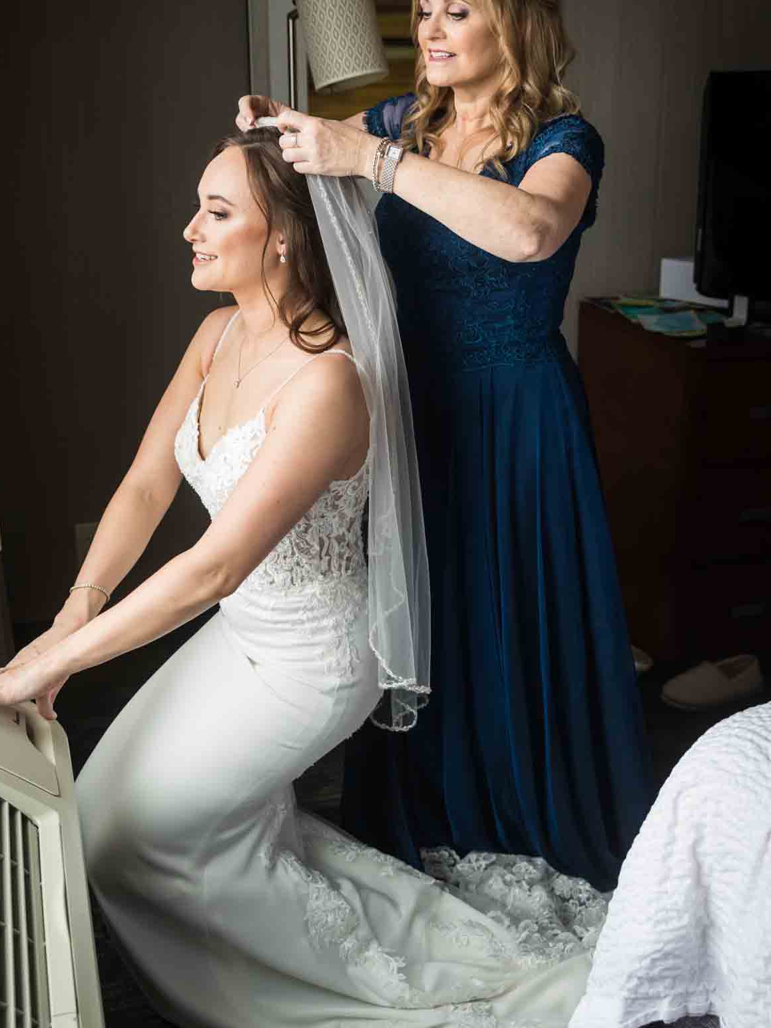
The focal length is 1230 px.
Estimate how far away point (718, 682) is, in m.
2.859
